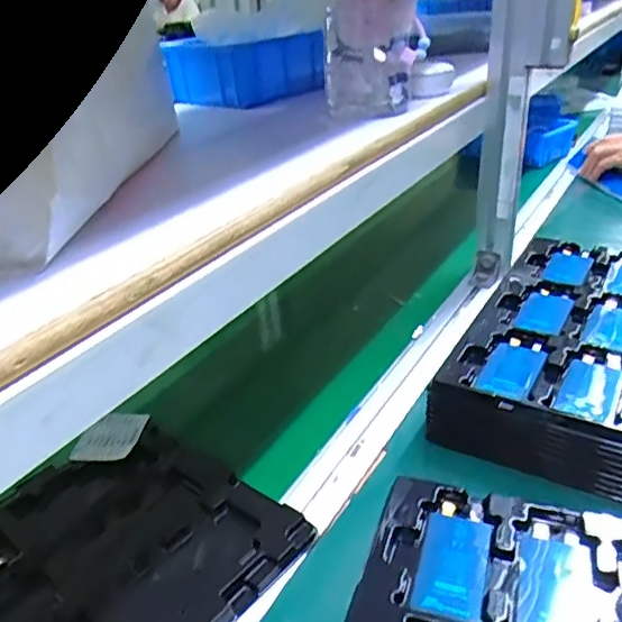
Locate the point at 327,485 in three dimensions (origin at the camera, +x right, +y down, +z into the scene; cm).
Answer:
(1.3, 13.7, 50.3)

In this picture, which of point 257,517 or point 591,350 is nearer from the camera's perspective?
point 257,517

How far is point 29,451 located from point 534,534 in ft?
1.079

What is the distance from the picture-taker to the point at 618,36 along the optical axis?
1517 mm

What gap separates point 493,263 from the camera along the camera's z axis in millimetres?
770

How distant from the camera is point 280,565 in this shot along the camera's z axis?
0.426 meters

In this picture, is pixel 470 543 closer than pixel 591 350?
Yes

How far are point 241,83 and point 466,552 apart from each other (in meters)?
0.477

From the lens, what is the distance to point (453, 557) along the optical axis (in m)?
0.420

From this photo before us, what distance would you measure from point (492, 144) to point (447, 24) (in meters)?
0.247

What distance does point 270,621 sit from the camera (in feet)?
1.310

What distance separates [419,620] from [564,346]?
270mm

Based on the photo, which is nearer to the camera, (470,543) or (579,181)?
(470,543)

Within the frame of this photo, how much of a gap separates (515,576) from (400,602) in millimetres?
76

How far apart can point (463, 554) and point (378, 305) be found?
357 mm

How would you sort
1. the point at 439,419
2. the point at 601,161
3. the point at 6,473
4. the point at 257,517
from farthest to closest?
the point at 601,161
the point at 439,419
the point at 257,517
the point at 6,473

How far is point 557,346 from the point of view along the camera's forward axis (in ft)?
1.794

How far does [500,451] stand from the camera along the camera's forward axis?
0.506 m

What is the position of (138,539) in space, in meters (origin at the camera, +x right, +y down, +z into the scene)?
(-0.123, 0.163, 0.457)

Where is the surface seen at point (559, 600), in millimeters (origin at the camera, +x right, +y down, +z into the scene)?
(152, 176, 390)

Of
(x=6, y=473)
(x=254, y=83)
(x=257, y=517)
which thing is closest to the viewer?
(x=6, y=473)

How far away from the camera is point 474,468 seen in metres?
0.511

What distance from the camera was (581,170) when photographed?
3.477 feet
